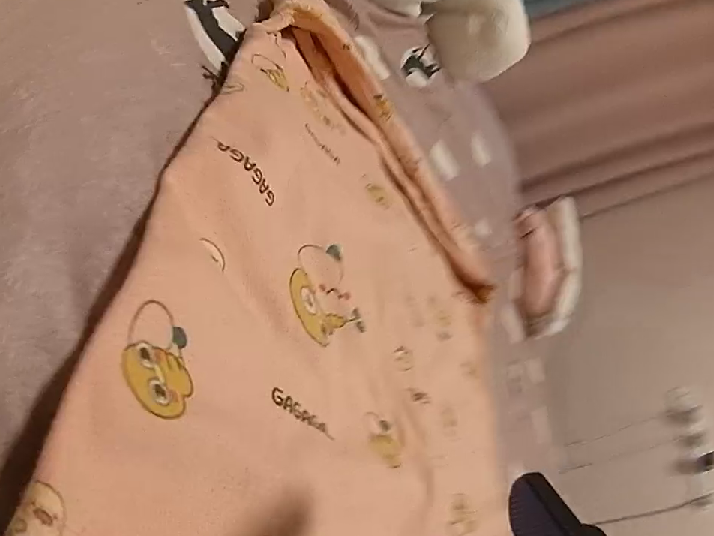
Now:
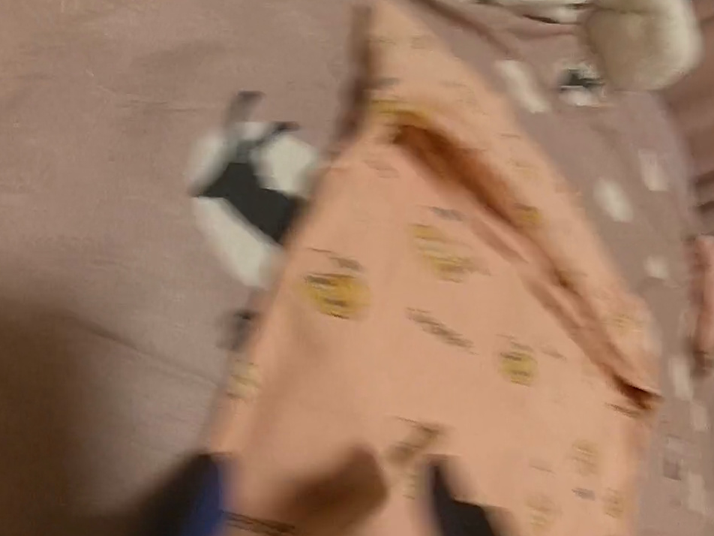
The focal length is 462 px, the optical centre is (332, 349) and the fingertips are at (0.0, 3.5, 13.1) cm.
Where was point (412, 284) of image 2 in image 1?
[303, 115]
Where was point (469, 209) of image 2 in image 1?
[338, 97]
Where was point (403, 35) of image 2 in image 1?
out of view
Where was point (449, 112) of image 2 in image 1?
[328, 24]
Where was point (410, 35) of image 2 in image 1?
out of view
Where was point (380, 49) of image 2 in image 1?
out of view
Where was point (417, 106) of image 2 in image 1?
[308, 8]
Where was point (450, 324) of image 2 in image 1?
[331, 149]
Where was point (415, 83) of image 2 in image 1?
[306, 0]
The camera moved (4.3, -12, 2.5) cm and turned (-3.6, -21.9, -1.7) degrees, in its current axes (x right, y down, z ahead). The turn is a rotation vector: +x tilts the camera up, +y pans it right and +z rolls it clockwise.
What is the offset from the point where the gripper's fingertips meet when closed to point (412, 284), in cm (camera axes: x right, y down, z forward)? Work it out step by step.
Same point in image 1: (303, 115)
Lens distortion: too large to triangulate
Estimated depth ≈ 19.2 cm
Right of the camera = (x - centre x) · depth / focal length = (412 - 332) · 19.2 / 462 = 3.3 cm
Down from the camera = (y - centre y) · depth / focal length = (284 - 349) · 19.2 / 462 = -2.7 cm
From the fingertips = (right, down, depth) - fingertips = (3.3, -2.7, 19.2) - (0.0, 3.5, 13.1) = (3.3, -6.2, 6.1) cm
If I closed now, would that point be between the fingertips? no
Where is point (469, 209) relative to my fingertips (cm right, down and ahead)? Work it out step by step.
Same point in image 1: (338, 97)
Lens distortion: too large to triangulate
Estimated depth ≈ 23.3 cm
Right of the camera ≈ 7.4 cm
Down from the camera ≈ -7.5 cm
From the fingertips = (right, down, depth) - fingertips = (7.4, -7.5, 23.3) - (0.0, 3.5, 13.1) = (7.4, -11.0, 10.2) cm
If I closed now, would that point be between the fingertips? no
